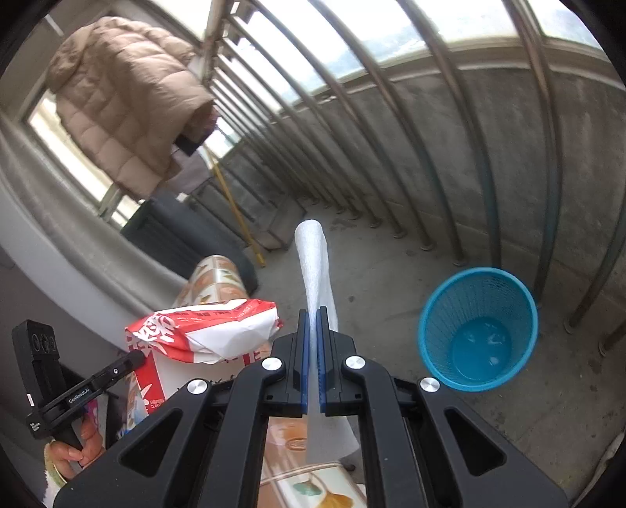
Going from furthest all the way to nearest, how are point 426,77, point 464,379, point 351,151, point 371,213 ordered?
point 371,213 > point 351,151 > point 464,379 > point 426,77

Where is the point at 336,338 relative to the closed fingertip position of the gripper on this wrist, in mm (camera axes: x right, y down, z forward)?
(10, -3, -34)

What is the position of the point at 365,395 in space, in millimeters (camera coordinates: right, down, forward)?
(16, 41, 63)

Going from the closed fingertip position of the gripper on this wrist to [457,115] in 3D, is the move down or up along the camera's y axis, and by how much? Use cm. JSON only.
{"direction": "up", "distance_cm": 36.3}

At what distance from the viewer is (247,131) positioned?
1325 millimetres

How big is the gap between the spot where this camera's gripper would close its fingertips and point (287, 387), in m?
0.06

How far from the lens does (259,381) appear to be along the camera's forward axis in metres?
0.07

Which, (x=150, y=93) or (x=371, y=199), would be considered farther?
(x=371, y=199)

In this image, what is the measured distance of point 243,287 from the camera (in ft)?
2.12

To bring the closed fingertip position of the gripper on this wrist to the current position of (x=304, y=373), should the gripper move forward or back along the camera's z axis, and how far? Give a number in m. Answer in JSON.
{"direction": "back", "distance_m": 0.051}

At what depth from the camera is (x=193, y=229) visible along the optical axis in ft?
3.46

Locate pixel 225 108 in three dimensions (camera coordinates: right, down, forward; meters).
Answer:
(-0.516, -0.913, 1.186)

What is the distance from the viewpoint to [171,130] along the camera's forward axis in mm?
583

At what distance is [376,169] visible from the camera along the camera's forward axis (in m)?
0.90

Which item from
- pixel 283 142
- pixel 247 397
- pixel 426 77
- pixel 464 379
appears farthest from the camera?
pixel 283 142

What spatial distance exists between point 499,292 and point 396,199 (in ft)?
2.11

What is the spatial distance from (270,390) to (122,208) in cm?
179.1

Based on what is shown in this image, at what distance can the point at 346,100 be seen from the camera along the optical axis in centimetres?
46.7

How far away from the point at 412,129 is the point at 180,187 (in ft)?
4.42

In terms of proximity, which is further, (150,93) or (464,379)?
(150,93)

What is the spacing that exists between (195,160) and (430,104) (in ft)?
4.15

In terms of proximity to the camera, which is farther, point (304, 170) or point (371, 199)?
point (304, 170)

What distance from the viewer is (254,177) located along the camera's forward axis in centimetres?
165.2

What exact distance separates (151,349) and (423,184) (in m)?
0.85

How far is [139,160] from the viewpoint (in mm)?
718

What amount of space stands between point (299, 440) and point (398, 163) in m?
0.83

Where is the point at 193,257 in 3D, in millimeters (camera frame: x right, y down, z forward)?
(-573, -5, 1077)
